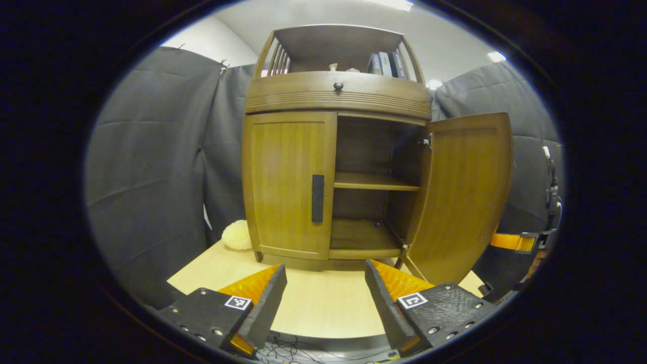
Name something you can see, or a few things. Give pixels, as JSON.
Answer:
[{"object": "black bar handle", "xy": [317, 198]}, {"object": "pale fluffy ball", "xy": [236, 234]}, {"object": "wooden shoe cabinet", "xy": [336, 98]}]

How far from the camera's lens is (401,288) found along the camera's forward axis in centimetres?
7.2
